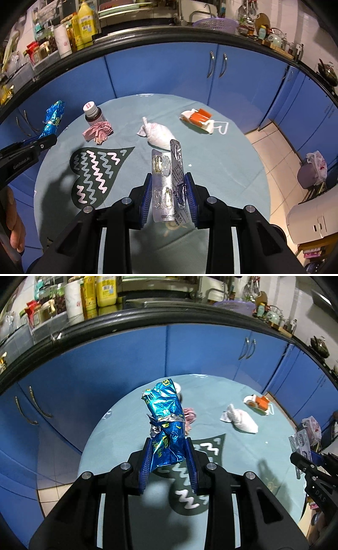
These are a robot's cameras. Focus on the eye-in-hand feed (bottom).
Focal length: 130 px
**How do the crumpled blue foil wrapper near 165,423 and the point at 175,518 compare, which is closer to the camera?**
crumpled blue foil wrapper near 165,423

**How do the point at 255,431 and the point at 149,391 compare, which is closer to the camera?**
point at 149,391

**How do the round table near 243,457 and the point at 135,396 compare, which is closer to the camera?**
round table near 243,457

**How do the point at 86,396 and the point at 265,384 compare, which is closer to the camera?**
point at 86,396

